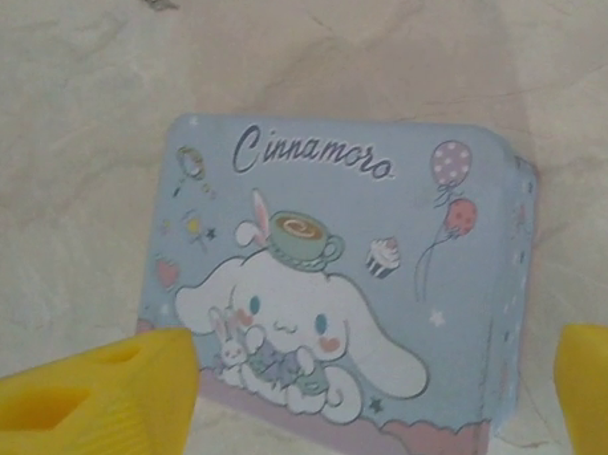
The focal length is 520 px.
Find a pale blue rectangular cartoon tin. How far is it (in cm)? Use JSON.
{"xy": [340, 261], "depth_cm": 20.8}
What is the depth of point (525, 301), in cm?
24.1
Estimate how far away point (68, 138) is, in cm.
43.2
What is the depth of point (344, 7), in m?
0.316
